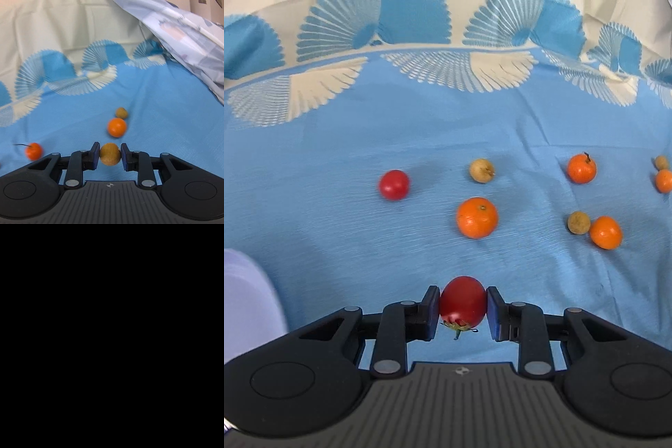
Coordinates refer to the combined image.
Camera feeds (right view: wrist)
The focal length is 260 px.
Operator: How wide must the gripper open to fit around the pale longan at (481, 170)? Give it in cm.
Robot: approx. 2.7 cm
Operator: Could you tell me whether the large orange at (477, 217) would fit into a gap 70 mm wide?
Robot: yes
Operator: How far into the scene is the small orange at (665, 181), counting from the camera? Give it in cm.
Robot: approx. 30.4 cm
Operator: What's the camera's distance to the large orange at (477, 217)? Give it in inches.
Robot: approx. 8.9 in
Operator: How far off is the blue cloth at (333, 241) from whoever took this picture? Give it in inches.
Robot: approx. 8.8 in
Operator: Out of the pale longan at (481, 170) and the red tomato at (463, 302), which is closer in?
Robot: the red tomato
